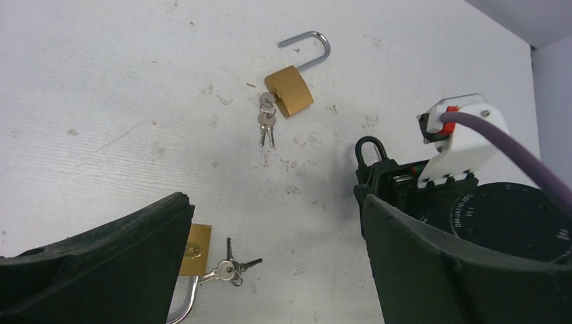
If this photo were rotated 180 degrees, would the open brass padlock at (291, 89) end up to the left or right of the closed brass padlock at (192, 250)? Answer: left
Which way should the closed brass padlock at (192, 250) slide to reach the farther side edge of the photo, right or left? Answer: right
